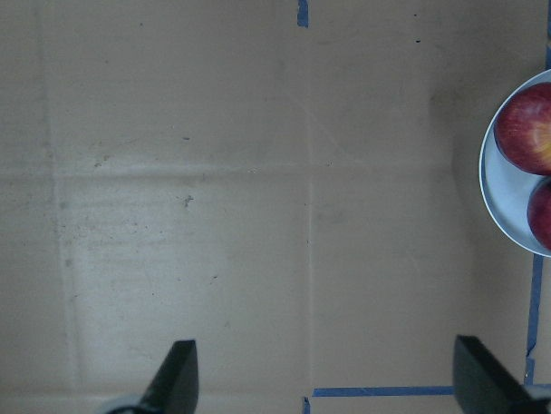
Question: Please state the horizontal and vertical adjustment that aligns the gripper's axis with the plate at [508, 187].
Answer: right 19.7 cm, up 4.4 cm

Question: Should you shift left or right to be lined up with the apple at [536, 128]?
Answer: right

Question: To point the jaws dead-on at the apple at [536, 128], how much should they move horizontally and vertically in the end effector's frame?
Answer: right 18.5 cm, up 9.6 cm

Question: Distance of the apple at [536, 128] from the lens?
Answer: 33.8 cm

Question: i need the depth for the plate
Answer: 40.5 cm

